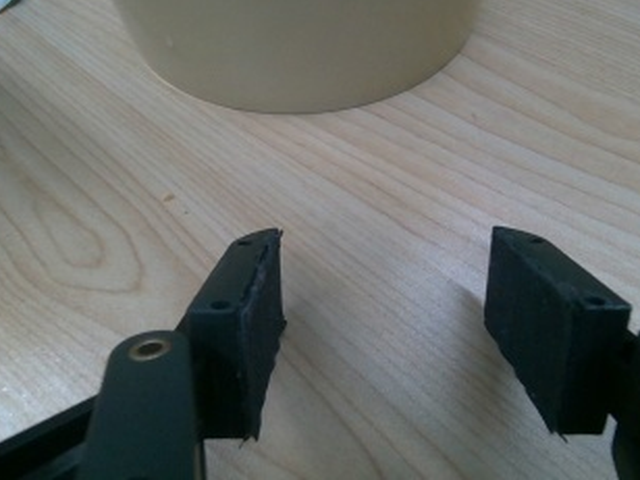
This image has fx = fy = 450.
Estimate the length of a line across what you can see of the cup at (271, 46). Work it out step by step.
True size ≈ 10.7 cm
Edge pixels: (138, 46), (460, 46)
Size in the image = 460 - 138 = 322 px
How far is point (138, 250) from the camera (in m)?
0.119
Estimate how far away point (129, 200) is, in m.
0.127
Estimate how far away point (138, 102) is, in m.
0.148
